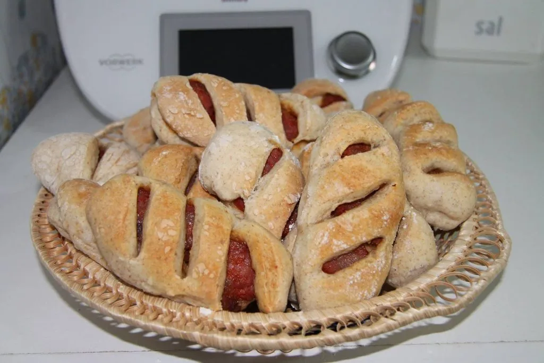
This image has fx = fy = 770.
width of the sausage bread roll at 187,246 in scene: 5.9 centimeters
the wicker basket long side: 24.3 centimeters
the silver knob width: 4.3 centimeters
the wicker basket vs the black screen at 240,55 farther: the black screen
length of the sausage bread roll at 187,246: 12.2 centimeters
